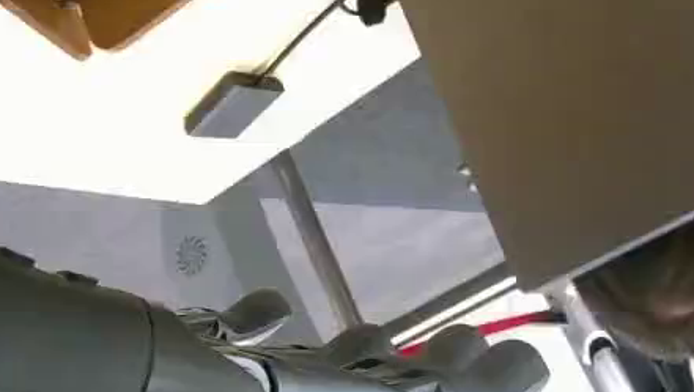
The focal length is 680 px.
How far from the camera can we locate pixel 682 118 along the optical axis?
255 millimetres

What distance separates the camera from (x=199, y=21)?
1.400 ft

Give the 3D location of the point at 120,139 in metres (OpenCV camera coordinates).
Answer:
(-0.171, -0.043, 0.519)

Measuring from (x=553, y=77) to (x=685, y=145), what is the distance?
0.063m

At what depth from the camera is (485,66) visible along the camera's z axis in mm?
312

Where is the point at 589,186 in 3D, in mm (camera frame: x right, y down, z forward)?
(96, -4, 268)

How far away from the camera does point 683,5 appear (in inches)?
10.55

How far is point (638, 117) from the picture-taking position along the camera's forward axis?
0.265 meters

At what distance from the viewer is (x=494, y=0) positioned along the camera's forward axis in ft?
1.047

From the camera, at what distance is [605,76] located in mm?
278

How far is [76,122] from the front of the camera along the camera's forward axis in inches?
18.65

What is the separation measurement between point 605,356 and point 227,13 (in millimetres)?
1771

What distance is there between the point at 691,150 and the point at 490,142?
8.2 cm

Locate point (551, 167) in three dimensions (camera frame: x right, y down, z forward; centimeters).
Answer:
(8.5, -1.2, 27.9)

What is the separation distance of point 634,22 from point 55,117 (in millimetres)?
363

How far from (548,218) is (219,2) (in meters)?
0.252

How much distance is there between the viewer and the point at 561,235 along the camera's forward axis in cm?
26.8

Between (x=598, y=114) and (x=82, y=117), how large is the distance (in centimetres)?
34.6
